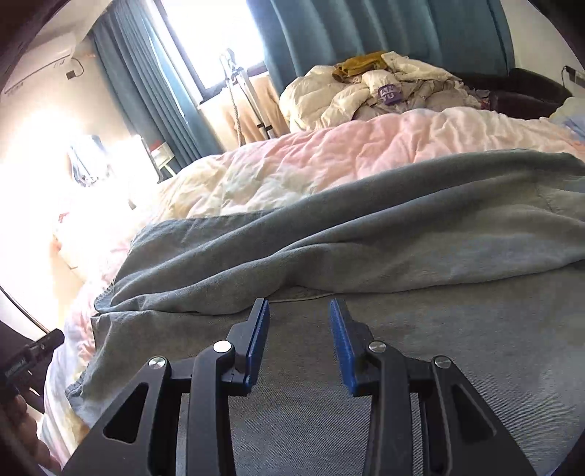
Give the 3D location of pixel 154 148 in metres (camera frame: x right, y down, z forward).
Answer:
(-1.191, -0.809, 1.460)

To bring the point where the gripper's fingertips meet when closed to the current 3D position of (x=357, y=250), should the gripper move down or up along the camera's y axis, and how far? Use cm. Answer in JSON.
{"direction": "up", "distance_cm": 3.2}

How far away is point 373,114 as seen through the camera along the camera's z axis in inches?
29.73

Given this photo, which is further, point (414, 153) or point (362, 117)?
point (362, 117)

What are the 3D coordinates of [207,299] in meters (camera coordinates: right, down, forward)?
(-0.090, 0.053, 0.206)

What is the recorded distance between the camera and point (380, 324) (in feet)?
0.526

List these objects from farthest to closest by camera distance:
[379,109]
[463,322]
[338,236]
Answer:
[379,109] → [338,236] → [463,322]

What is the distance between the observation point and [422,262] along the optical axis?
0.174 metres

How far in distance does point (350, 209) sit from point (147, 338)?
10.81 inches

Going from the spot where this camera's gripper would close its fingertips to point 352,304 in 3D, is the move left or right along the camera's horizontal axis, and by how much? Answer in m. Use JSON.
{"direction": "right", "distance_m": 0.046}

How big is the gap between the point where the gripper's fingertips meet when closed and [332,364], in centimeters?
6.8

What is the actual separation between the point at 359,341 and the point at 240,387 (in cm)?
5.0

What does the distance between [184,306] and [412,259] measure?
0.231 metres

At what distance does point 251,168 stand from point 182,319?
1.087 ft

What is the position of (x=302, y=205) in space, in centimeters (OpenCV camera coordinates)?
(0.5, -4.4, 24.2)

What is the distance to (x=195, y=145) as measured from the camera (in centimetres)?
148.3

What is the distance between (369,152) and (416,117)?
0.154 m

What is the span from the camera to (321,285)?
0.199 metres

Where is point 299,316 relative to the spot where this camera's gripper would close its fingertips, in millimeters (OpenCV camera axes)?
(1, 26, 61)

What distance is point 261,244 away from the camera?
0.246 meters

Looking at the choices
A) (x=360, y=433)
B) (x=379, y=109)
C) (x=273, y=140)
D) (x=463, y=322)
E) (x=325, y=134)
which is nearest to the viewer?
(x=360, y=433)

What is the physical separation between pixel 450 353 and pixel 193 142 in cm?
185.1

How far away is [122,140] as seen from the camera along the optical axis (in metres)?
1.330

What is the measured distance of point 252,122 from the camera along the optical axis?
127.9 centimetres

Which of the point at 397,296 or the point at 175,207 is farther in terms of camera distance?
the point at 175,207

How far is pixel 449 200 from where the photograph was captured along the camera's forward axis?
18.5 cm

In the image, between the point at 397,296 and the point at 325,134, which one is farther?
the point at 325,134
